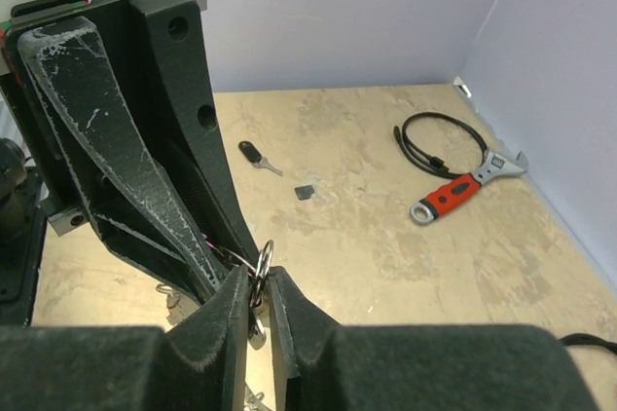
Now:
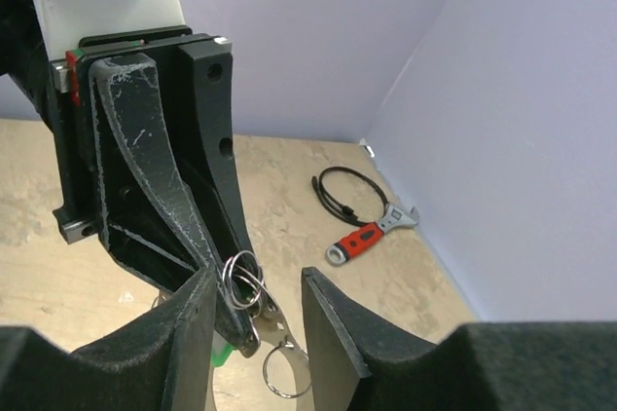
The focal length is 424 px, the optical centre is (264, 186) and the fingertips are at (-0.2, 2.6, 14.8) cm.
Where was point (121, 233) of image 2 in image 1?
[107, 222]
